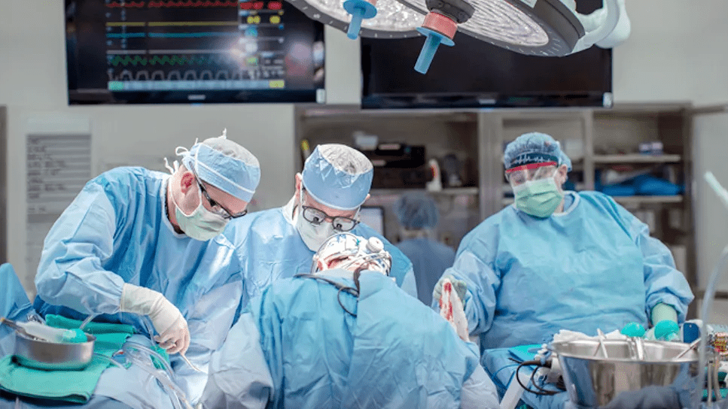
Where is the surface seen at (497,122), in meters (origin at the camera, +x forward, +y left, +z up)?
(4.09, -0.76, 0.47)

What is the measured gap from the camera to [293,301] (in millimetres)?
1607

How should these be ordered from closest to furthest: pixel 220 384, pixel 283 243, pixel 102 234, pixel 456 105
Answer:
pixel 220 384 → pixel 102 234 → pixel 283 243 → pixel 456 105

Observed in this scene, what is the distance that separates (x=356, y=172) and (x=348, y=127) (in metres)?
1.94

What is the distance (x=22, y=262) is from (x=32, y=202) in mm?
334

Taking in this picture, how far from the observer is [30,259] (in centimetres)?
390

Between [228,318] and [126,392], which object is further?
[228,318]

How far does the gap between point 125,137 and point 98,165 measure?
209 mm

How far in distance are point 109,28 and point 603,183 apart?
2.87 meters

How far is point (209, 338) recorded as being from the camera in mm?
2225

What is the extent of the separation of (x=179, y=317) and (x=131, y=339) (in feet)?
0.48

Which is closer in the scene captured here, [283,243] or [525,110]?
[283,243]

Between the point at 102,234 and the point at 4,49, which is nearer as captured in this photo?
the point at 102,234

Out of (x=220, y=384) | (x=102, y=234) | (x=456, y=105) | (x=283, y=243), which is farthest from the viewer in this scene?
(x=456, y=105)

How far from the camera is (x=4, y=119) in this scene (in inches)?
153

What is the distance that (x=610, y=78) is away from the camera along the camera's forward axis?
152 inches

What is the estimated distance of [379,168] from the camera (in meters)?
4.10

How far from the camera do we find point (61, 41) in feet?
12.9

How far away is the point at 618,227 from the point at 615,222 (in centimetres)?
2

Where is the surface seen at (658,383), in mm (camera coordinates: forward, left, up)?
(1411, -582, -354)

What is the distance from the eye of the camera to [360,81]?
3.80 metres

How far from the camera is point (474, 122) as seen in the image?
421 cm

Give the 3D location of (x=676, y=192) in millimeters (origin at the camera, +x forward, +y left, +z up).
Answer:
(4234, -1854, 69)
